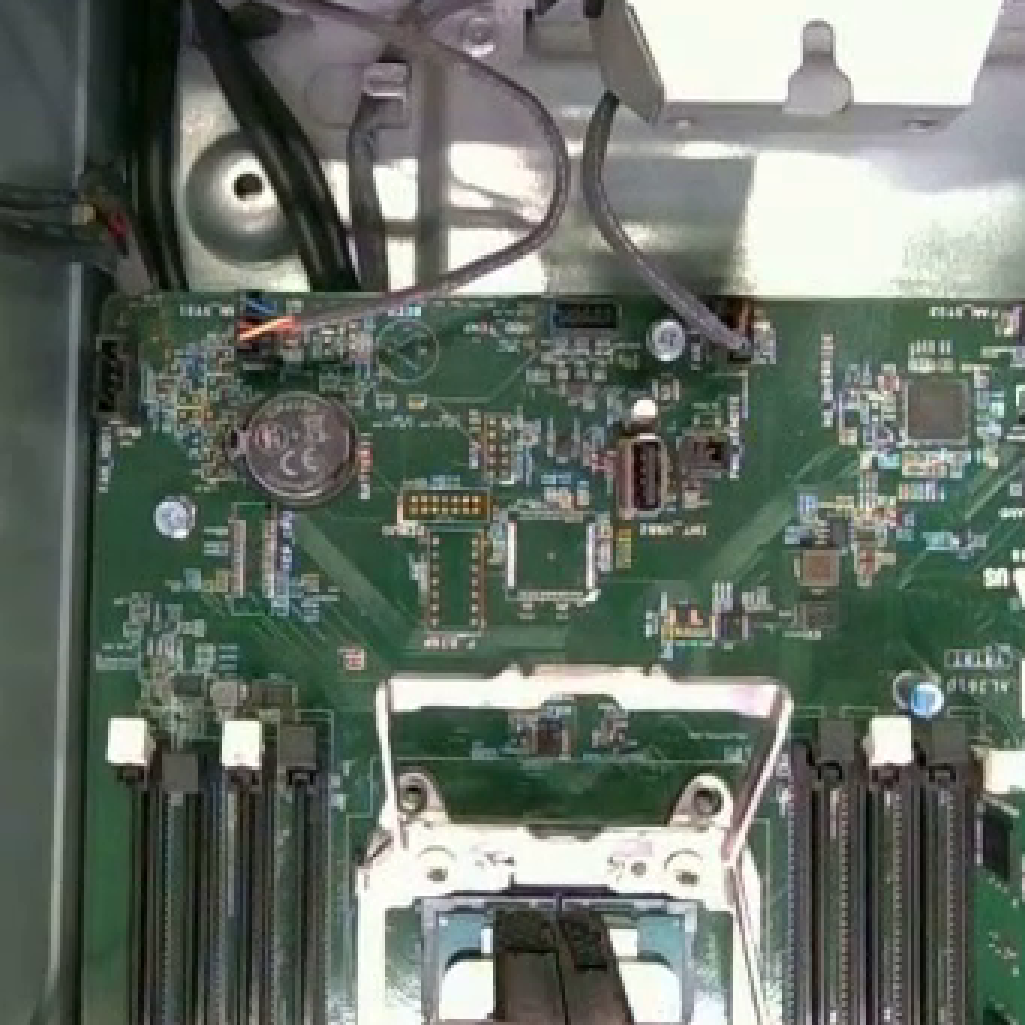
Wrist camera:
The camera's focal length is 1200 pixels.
Q1. Suppose you stand behind the camera facing the same way. Which shoulder, left or right, is the round coin battery at column 302, row 449 closer to?
A1. Left

Q2. From which side should air be blown at the round coin battery at column 302, row 449 to move it toward the photo's middle, right or left?
A2. Left

